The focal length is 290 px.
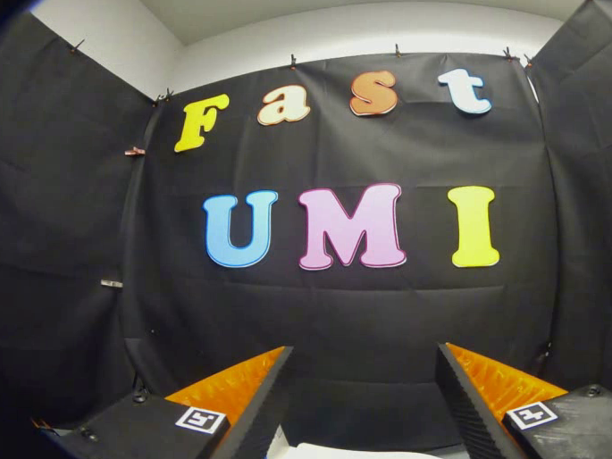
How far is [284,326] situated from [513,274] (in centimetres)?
76.5

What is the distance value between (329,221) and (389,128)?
1.491 ft

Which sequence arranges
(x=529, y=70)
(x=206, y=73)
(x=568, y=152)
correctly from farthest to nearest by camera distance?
(x=206, y=73) → (x=529, y=70) → (x=568, y=152)

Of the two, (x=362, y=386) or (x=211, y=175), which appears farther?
(x=211, y=175)

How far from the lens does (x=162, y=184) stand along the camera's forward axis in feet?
4.26

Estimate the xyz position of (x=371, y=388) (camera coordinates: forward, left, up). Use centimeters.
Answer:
(78.8, -17.8, -58.5)

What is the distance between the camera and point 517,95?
2.748 feet

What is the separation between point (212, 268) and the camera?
107.9 cm

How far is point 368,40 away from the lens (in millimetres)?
1676

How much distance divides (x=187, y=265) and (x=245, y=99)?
0.91 meters

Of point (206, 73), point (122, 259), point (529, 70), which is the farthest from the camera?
point (206, 73)

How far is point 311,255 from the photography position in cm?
95.3

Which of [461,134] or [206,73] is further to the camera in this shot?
[206,73]

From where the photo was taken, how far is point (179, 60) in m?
2.45

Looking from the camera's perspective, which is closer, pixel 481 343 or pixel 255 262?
pixel 481 343

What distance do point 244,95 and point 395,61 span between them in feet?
2.44

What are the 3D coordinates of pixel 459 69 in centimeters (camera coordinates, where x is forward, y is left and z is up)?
(96.2, -62.3, 81.5)

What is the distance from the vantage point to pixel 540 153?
2.504ft

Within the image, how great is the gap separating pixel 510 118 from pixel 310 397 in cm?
137.6

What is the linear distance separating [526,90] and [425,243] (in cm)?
89.6

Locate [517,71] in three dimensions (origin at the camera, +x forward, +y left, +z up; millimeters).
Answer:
(862, -890, 828)

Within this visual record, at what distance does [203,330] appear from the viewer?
3.399 feet

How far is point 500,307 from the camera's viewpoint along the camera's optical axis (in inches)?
28.30
